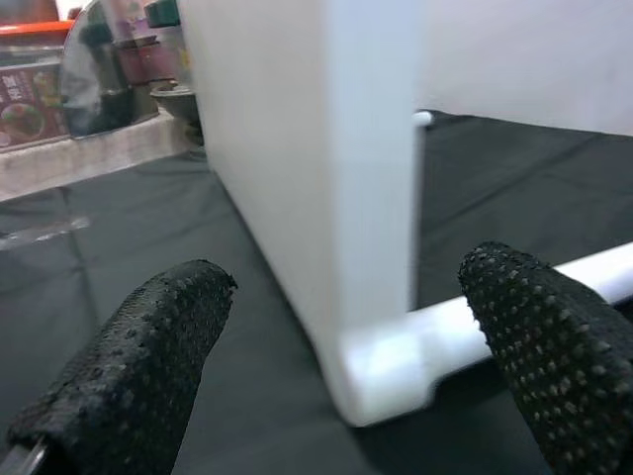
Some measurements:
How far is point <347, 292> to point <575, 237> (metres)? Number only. 0.289
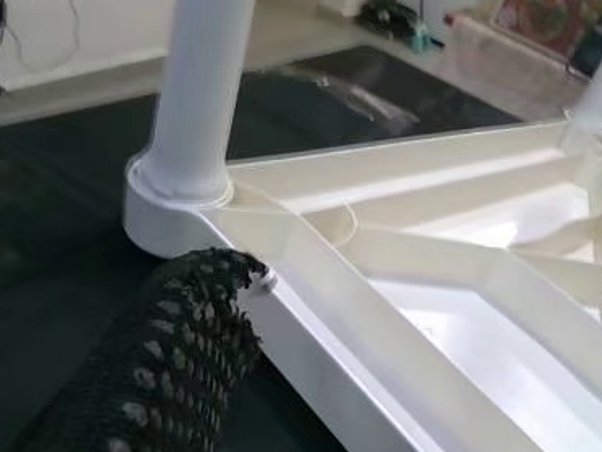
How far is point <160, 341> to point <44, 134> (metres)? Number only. 0.395
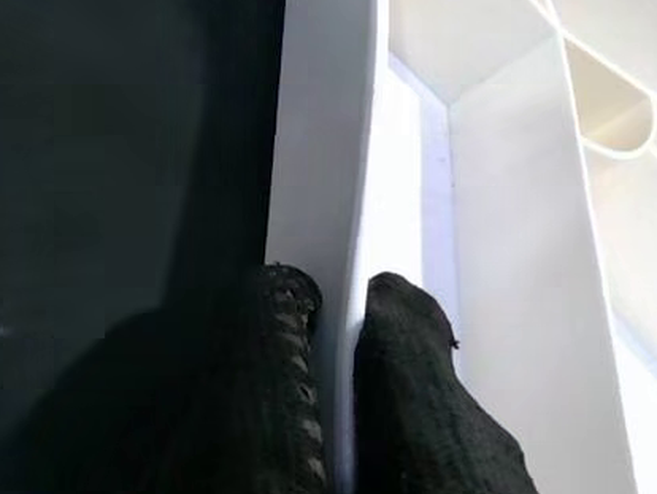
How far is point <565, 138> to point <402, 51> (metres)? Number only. 0.048
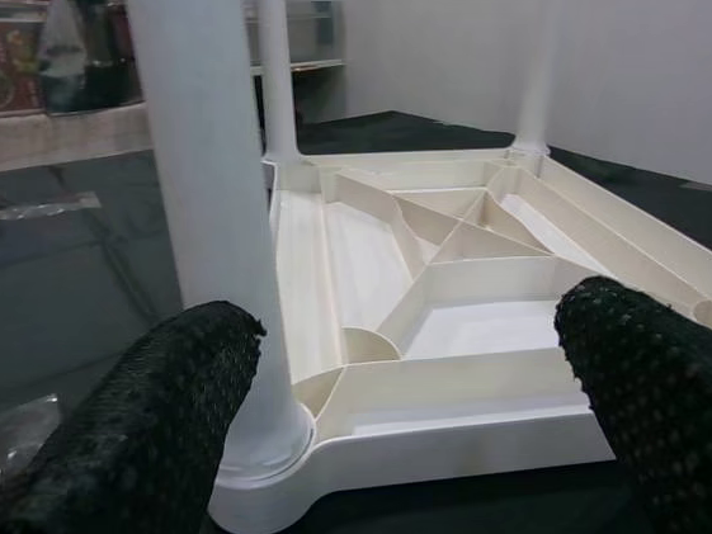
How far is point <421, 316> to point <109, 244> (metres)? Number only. 0.338
